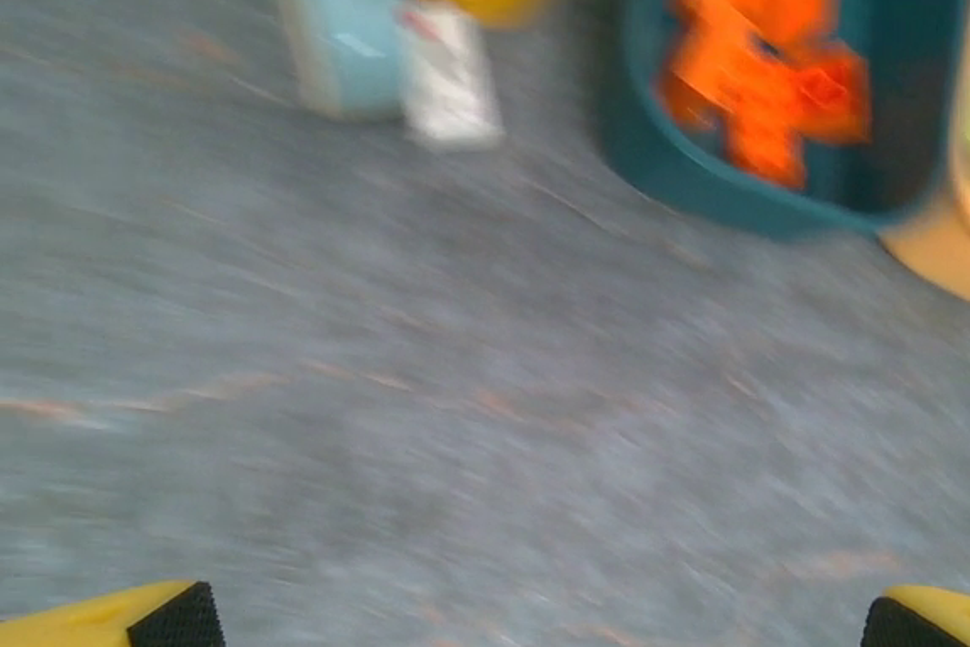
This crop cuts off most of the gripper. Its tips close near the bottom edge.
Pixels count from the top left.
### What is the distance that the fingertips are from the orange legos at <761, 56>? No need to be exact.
334 mm

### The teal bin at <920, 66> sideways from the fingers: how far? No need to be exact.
186 mm right

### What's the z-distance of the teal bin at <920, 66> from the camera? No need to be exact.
325 mm

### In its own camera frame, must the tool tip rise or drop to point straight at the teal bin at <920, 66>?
up

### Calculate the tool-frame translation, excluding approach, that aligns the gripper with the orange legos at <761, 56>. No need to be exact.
111 mm right / 70 mm up

